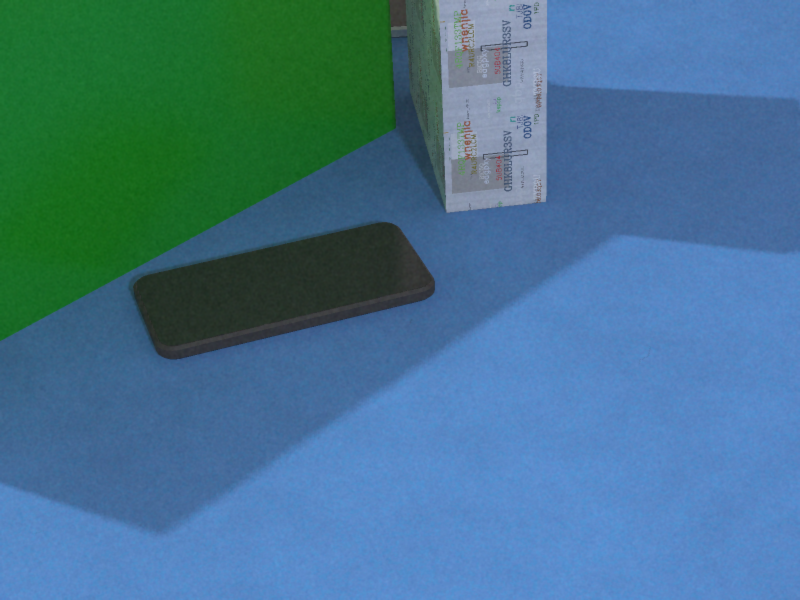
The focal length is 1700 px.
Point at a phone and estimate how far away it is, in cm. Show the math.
Pixel: (281, 289)
Opposite edges: (144, 321), (418, 255)
Apparent size = √((418 − 144)² + (321 − 255)²) = 282 px
Physical size ≈ 14.6 cm
Distance = focal length × physical size ÷ apparent size = 1700 × 14.6 ÷ 282 = 88.0 cm
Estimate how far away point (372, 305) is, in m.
0.861
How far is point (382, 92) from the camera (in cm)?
100.0
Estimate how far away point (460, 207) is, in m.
0.938
